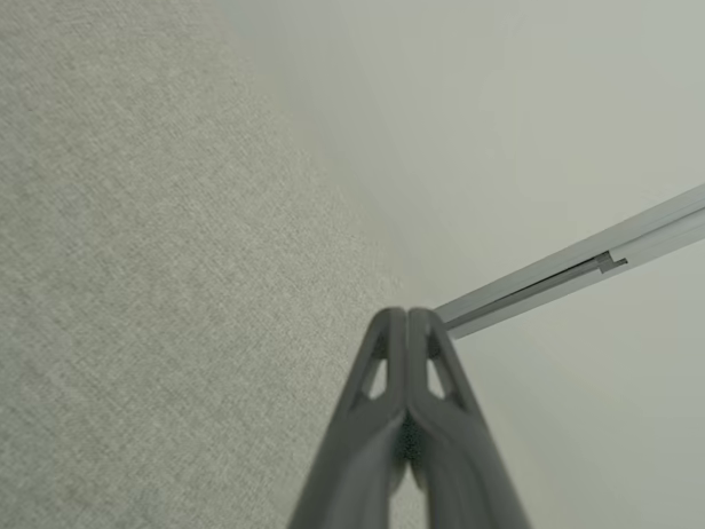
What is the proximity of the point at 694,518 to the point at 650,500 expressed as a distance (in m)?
0.078

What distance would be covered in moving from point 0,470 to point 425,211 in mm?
609

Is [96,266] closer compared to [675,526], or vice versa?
[96,266]

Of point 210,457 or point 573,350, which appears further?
point 573,350

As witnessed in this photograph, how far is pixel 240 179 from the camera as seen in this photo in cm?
30.5

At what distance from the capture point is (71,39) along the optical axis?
253 millimetres

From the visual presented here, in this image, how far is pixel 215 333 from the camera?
9.24 inches

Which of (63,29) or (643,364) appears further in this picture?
(643,364)

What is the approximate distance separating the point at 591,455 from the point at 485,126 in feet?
1.759

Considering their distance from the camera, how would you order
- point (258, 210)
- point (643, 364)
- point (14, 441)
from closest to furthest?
point (14, 441)
point (258, 210)
point (643, 364)

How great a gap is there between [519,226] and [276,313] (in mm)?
499

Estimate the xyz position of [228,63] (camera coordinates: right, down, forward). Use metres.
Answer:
(-0.075, -0.124, 0.363)

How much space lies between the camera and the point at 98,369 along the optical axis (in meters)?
0.188

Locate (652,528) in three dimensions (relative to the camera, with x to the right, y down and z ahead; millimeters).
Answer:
(497, 438, 859)

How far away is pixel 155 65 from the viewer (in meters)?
0.293

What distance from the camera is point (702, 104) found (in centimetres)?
58.4

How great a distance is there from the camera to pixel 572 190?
0.662 m

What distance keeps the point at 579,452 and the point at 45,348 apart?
0.836 meters

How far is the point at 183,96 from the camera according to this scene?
0.300 metres

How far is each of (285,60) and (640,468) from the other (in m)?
0.777

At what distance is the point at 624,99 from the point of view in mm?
603

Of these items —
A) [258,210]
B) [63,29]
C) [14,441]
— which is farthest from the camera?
[258,210]

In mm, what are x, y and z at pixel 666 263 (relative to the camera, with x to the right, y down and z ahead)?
(401, -2, 675)
